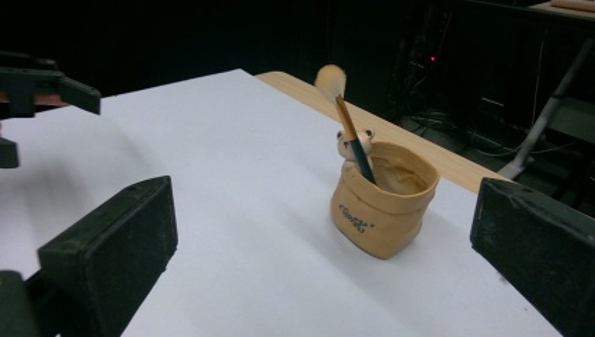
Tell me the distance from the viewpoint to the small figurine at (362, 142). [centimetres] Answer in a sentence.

The depth is 23.9 centimeters.

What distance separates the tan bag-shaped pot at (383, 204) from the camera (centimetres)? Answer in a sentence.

That's 23.2 centimeters.

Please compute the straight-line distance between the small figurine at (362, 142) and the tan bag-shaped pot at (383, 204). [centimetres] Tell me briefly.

About 5.0 centimeters.

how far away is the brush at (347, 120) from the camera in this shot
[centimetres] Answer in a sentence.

Its depth is about 22.2 centimeters.

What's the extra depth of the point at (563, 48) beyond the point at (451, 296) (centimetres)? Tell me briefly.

103.1 centimeters more distance.

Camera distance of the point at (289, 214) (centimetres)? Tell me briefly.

31.0 centimeters from the camera.

